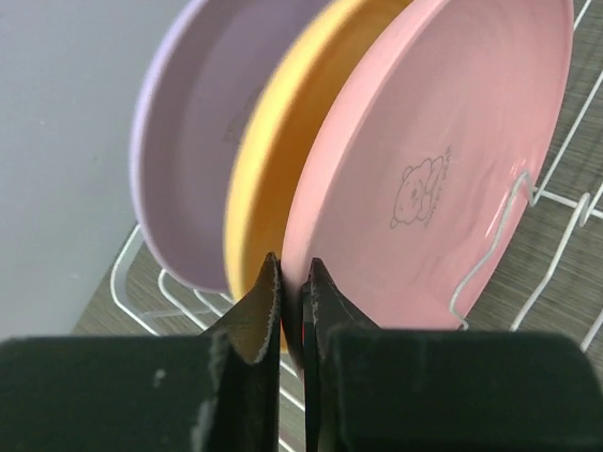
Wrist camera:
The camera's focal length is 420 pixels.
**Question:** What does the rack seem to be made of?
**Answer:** It seems to be made of metal wire with a white coating.

**Question:** Which is farther from the spot the photo was taken from, the spot at pixel (471, 425) or the spot at pixel (30, 123)? Use a full sentence.
**Answer:** Between the spot at pixel (471, 425) and the spot at pixel (30, 123), the object deeper in the scene is the spot at pixel (30, 123).

**Question:** What's the depth of the pink plate located at (446, 117) in this frame? Use a full sentence.
**Answer:** Seen from the camera, the pink plate located at (446, 117) lies at a depth of 17.2 cm.

**Question:** which is deeper the spot at pixel (533, 257) or the spot at pixel (273, 133)
Use a full sentence.
**Answer:** From the camera's viewpoint, the farther of the spot at pixel (533, 257) and the spot at pixel (273, 133) is the spot at pixel (533, 257).

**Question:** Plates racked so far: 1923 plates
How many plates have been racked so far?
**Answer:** 1923 plates

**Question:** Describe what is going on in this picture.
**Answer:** A black gripper is at the edge of a pink plate that stands upright in a white wire rack. A yellow-orange plate and a purple plate stand behind it. There is a plain grey surface at the upper left.

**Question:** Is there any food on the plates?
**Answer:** No, none is visible.

**Question:** Looking at this photo, would you say the spot at pixel (85, 200) is nearer to the camera than the spot at pixel (295, 76)? True or false?
**Answer:** false

